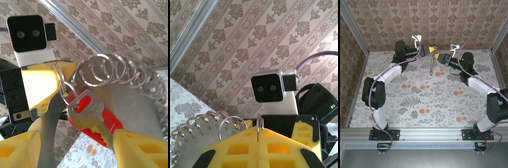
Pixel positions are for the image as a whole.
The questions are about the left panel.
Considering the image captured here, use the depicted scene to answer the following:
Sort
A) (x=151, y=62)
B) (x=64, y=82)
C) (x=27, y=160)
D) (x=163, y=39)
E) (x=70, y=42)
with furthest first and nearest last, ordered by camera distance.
(x=70, y=42) → (x=151, y=62) → (x=163, y=39) → (x=64, y=82) → (x=27, y=160)

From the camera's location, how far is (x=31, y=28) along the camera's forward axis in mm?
160

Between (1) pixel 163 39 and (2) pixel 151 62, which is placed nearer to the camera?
(1) pixel 163 39

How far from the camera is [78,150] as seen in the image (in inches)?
25.51

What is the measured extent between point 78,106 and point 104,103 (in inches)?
0.80

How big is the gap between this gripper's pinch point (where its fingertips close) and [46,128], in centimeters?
2.3

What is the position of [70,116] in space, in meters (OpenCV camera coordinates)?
(-0.009, 0.021, 0.089)

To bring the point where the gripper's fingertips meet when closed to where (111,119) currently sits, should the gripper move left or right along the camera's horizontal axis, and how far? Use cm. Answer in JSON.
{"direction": "right", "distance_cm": 2.5}

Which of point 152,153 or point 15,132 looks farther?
point 15,132

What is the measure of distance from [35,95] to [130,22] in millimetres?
521

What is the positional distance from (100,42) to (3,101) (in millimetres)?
641

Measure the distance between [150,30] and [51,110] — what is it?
513mm

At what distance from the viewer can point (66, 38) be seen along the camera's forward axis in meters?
0.753

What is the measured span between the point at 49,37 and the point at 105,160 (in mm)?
469

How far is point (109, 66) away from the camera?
3.82 inches

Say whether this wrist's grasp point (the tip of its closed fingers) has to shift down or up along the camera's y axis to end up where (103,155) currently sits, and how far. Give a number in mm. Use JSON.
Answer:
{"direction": "down", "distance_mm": 229}

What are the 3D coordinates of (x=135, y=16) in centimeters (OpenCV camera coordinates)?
(17.7, -23.3, 47.9)

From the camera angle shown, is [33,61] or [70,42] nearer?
[33,61]

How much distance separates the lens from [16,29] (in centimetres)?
15.3

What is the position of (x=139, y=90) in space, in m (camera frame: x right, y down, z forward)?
(0.042, 0.005, 0.108)

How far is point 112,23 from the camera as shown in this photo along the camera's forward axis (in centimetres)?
58.2

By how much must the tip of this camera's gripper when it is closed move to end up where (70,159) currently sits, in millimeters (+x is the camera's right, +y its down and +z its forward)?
(-58, 324, 548)

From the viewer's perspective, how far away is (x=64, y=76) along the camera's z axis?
9.8 centimetres

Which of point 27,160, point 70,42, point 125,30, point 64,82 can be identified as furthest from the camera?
point 70,42

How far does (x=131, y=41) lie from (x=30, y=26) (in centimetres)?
53.1

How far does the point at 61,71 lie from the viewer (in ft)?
0.320

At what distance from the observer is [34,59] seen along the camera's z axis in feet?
0.558
